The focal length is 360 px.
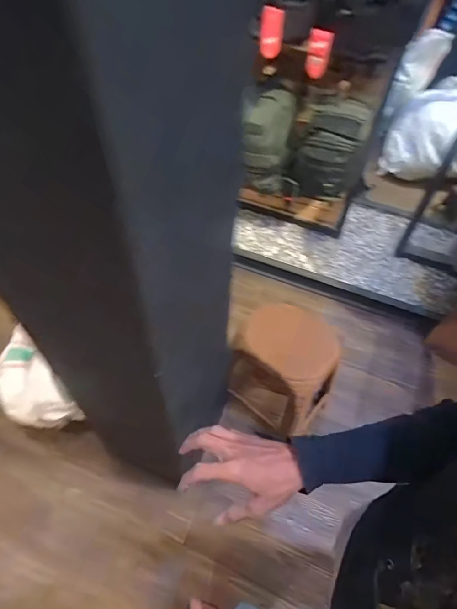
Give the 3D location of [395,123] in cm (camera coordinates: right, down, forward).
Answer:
(107.5, -116.6, 230.6)

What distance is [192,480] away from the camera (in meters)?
0.423

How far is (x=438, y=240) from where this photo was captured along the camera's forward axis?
6.926ft

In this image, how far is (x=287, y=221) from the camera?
201.4 centimetres

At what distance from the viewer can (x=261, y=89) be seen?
4.685 ft

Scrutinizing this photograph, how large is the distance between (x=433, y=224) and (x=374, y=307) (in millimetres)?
907

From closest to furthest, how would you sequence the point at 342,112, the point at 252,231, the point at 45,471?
the point at 45,471
the point at 342,112
the point at 252,231

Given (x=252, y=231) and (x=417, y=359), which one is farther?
(x=252, y=231)

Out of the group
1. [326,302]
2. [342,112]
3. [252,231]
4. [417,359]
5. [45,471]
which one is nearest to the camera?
[45,471]

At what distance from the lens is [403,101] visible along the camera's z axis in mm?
2246

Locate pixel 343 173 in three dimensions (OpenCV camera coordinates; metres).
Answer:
(0.477, -0.543, 1.485)

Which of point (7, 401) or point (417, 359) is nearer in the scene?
point (7, 401)

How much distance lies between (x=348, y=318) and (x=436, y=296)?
0.455 meters

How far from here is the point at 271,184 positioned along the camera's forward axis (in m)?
1.627

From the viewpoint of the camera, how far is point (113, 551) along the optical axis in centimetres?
115.2

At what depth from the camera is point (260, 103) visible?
4.732ft

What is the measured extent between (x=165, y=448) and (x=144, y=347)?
26.9cm

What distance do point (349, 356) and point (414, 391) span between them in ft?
0.984

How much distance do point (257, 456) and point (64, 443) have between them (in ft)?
3.938

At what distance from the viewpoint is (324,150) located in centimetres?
145.5

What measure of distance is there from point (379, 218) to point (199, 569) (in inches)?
76.54

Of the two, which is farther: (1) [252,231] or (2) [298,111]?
(1) [252,231]

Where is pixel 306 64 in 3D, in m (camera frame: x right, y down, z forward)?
(0.298, -0.914, 1.365)
